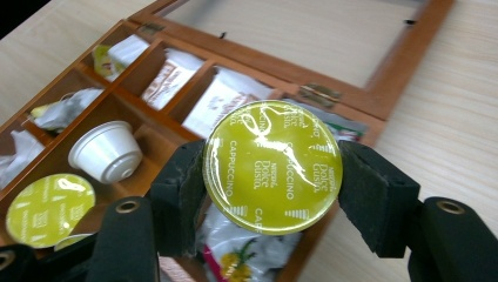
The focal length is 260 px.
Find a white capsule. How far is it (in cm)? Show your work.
Position in the image: (107, 152)
Opposite edges: (91, 129), (118, 181)
Span in the image = √((118 − 91)² + (181 − 129)²) = 59 px
Physical span ≈ 4.5 cm
Depth = focal length × physical span ÷ span in the image = 260 × 4.5 ÷ 59 = 19.8 cm
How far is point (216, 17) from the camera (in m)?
0.304
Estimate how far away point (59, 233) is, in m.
0.177
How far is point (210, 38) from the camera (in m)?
0.217
